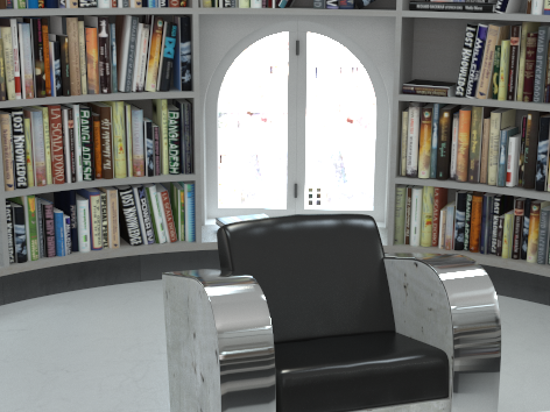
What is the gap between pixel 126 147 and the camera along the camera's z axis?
4.86 m

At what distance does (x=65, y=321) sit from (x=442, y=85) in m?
2.01

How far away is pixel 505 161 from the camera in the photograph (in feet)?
15.4

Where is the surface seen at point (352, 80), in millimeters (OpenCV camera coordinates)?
(2307, -3703, 30881)

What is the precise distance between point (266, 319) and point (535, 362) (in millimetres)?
1690

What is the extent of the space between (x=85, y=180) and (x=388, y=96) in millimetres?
1554

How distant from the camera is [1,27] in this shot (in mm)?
4433

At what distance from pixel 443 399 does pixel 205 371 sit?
2.20ft

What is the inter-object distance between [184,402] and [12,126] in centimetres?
195

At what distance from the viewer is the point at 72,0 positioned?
15.2ft

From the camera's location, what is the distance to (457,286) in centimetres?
287

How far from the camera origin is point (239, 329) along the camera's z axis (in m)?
2.65

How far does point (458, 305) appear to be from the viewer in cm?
284

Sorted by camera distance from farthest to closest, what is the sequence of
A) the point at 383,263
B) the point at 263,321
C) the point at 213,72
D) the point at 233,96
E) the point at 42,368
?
1. the point at 233,96
2. the point at 213,72
3. the point at 42,368
4. the point at 383,263
5. the point at 263,321

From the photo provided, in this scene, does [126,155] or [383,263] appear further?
[126,155]

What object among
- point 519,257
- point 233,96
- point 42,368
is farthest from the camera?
point 233,96

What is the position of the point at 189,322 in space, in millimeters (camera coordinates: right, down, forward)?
(-244, 335, 2940)

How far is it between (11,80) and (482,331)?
253cm

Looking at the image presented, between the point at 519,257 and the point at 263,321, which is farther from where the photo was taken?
the point at 519,257

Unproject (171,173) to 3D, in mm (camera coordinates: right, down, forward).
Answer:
(-490, -150, 4943)

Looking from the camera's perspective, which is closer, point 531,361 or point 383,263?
point 383,263

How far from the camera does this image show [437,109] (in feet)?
15.8

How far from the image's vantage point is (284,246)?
3198 millimetres
